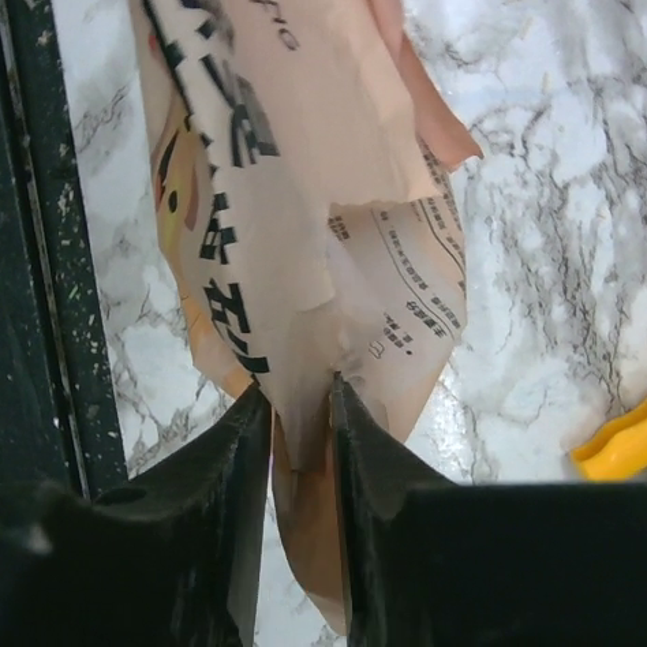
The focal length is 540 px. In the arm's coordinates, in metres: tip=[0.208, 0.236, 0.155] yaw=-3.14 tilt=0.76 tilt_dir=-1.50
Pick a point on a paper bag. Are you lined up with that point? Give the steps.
Paper bag: at (284, 305)
Spot straight below the gripper: (301, 393)
Offset right in the image ≈ -0.003 m
Offset up in the image ≈ 0.025 m
Image right, in the arm's axes = (cos(yaw), sin(yaw)) = (cos(-3.14), sin(-3.14)) = (-1.000, -0.002)
Image up, in the arm's axes = (-sin(yaw), cos(yaw)) = (0.002, -1.000)
Move = offset right * image right + offset up * image up = -0.003 * (-1.000, -0.002) + 0.025 * (0.002, -1.000) = (0.003, -0.025) m
Goal = tip + move = (0.208, 0.236) + (0.003, -0.025) = (0.211, 0.211) m
Length of the move = sqrt(0.003^2 + (-0.025)^2) = 0.025 m
Lined up (within 0.02 m)? 0.025 >= 0.02, so no
